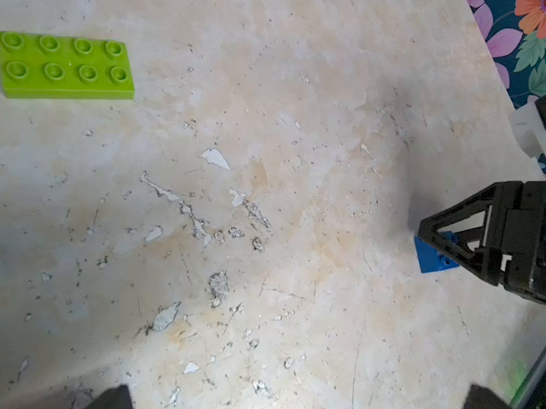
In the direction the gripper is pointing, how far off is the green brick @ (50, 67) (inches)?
About 5.6 inches along the axis.

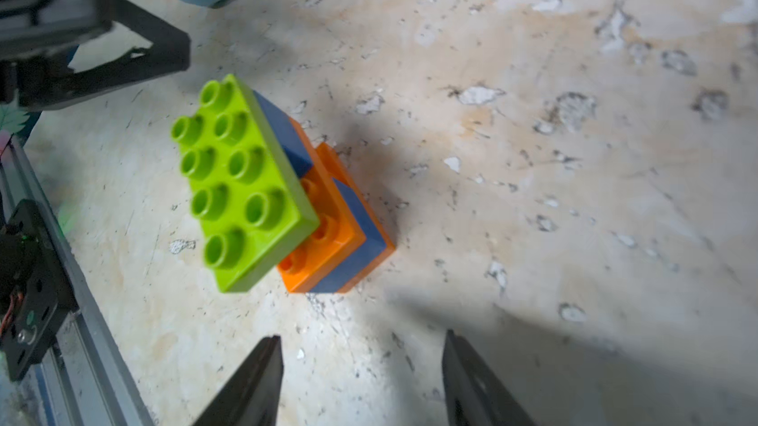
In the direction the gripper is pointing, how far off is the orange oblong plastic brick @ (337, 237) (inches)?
About 0.7 inches along the axis.

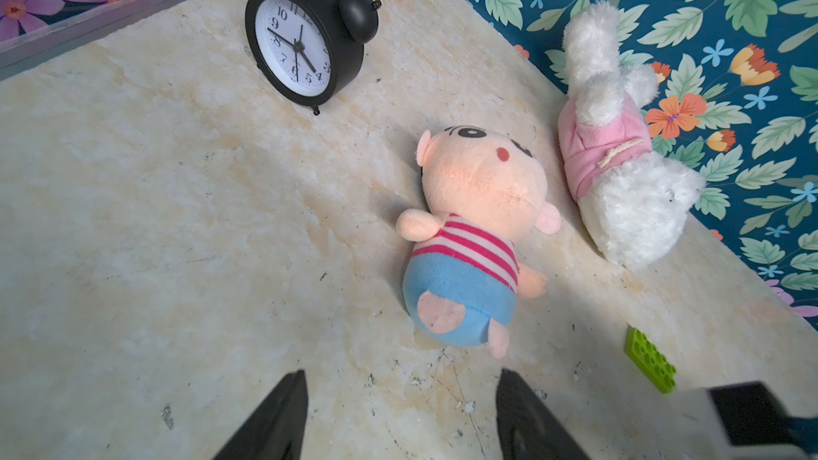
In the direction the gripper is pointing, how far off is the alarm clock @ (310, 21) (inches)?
About 8.0 inches along the axis.

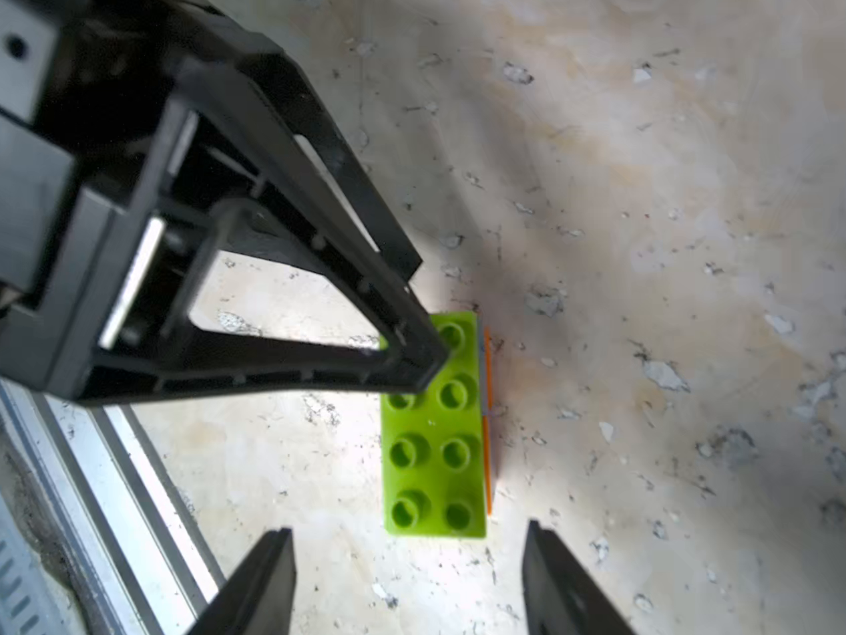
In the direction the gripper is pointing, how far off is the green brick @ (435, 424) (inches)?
About 1.7 inches along the axis.

